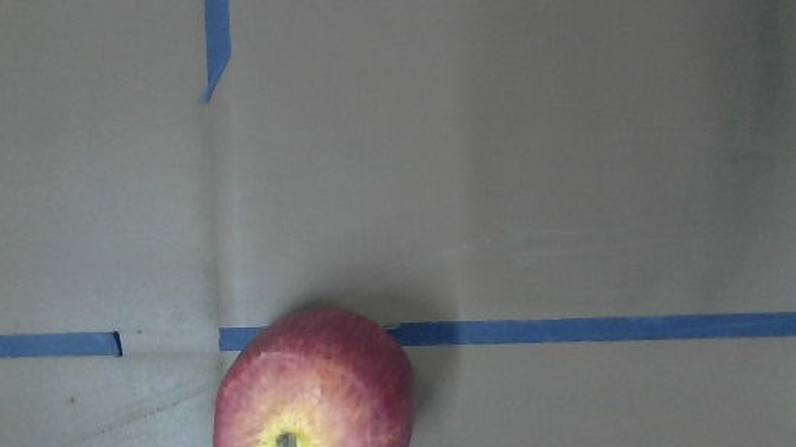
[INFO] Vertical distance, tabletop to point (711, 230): 0 centimeters
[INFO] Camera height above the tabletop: 30 centimeters
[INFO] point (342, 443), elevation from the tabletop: 6 centimeters
